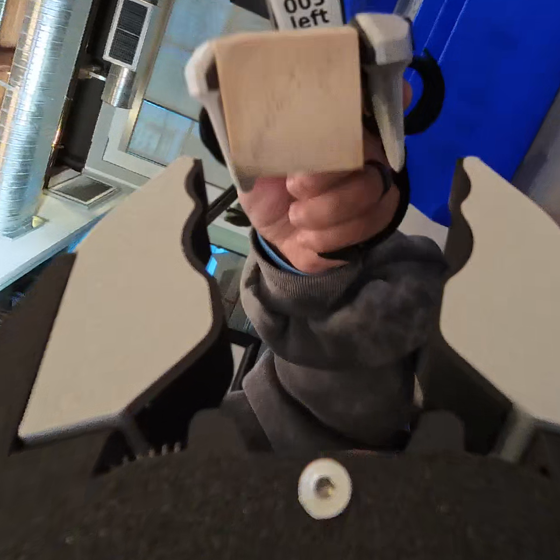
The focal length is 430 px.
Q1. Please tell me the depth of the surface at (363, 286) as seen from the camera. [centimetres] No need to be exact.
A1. about 33 cm

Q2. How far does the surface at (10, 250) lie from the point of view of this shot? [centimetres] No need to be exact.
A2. about 369 cm

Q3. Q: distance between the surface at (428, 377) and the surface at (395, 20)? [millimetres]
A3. about 119 mm

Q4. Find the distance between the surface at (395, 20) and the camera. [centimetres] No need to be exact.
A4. about 13 cm

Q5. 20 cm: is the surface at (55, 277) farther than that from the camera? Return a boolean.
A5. false

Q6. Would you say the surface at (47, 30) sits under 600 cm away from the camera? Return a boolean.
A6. true

